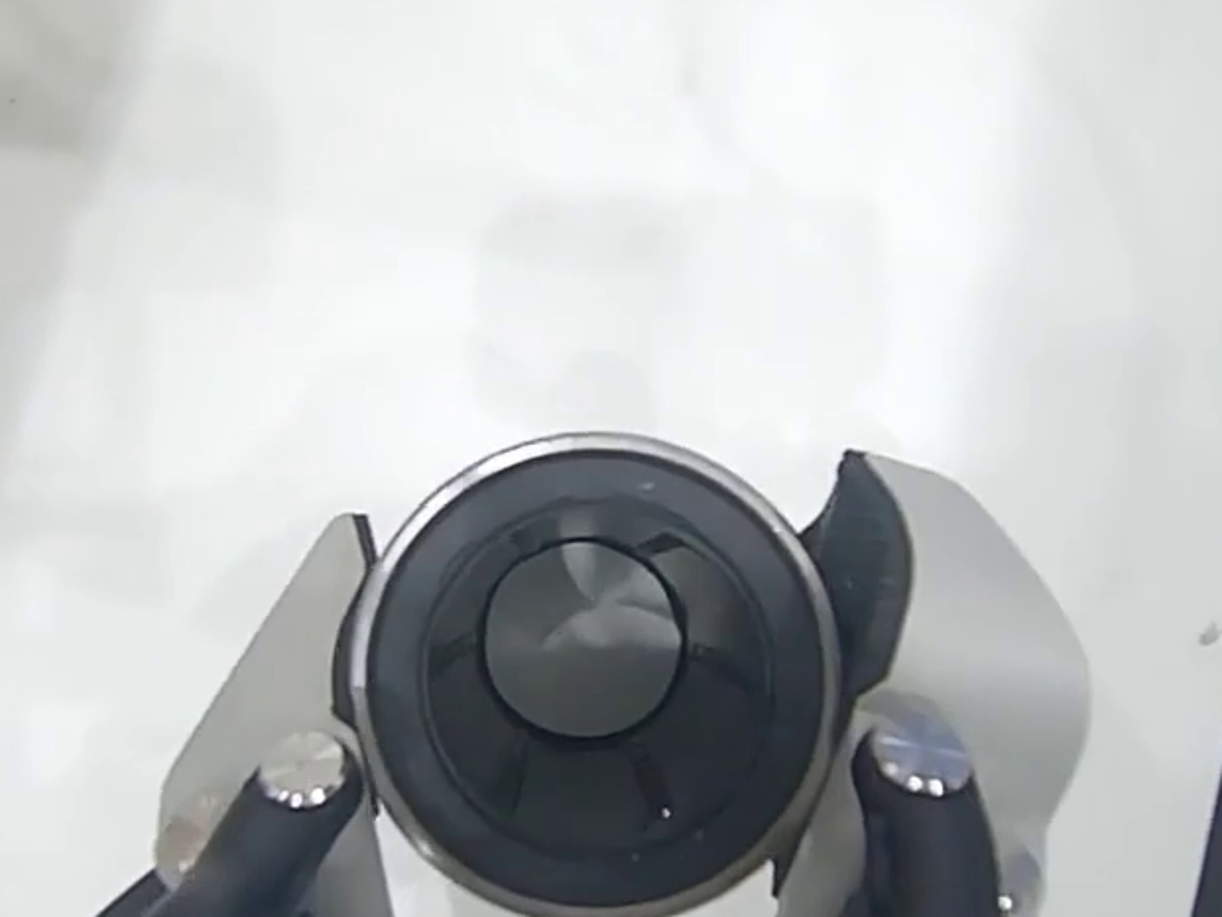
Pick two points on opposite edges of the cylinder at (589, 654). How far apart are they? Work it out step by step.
Real size ≈ 4.9 cm
Endpoints: (526, 446), (667, 911)
Apparent size = √((667 − 526)² + (911 − 446)²) = 486 px
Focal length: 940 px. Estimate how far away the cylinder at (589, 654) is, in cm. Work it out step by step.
Distance from the camera = focal length × real size ÷ apparent size = 940 × 4.9 ÷ 486 = 9.5 cm
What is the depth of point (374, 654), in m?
0.10
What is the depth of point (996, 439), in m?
0.17
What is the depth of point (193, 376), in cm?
17.3
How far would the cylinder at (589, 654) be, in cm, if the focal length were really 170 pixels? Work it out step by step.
Distance from the camera = focal length × real size ÷ apparent size = 170 × 4.9 ÷ 486 = 1.7 cm
